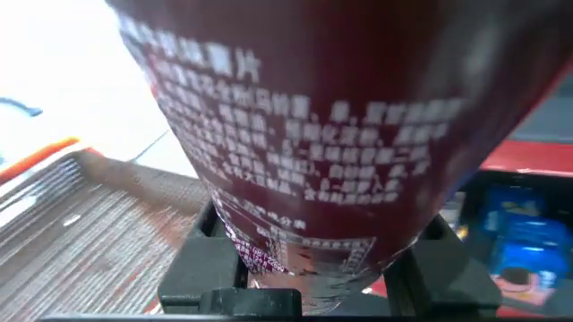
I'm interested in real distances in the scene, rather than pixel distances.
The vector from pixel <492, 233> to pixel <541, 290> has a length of 0.12 m.
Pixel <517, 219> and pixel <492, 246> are 0.07 m apart.
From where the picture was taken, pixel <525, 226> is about 0.58 m away.
